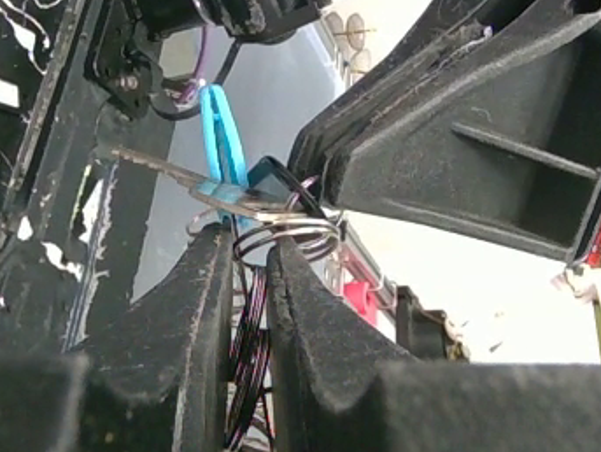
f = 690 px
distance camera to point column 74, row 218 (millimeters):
448
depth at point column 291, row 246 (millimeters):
128
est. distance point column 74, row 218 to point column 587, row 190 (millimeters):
348
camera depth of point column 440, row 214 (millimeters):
162
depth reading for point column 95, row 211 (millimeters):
468
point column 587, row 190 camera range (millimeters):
181
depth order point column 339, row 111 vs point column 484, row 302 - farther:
point column 484, row 302
